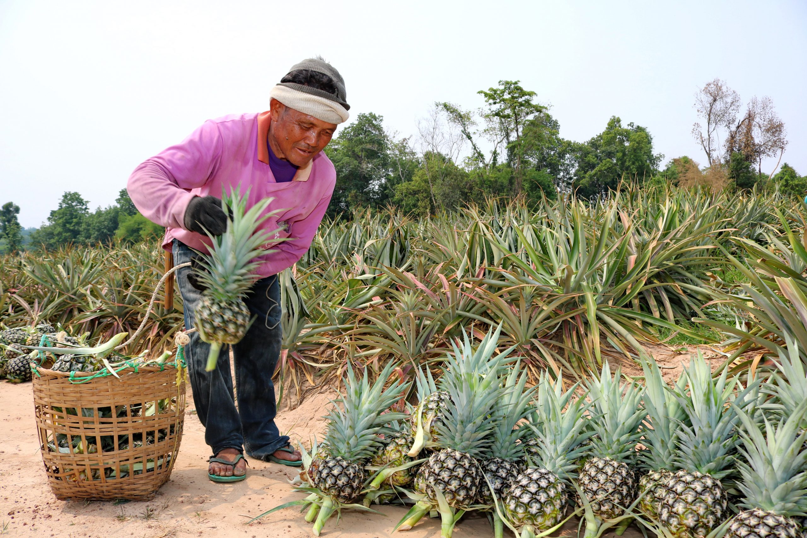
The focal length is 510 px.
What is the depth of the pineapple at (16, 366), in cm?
506.6
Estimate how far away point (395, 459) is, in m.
2.205
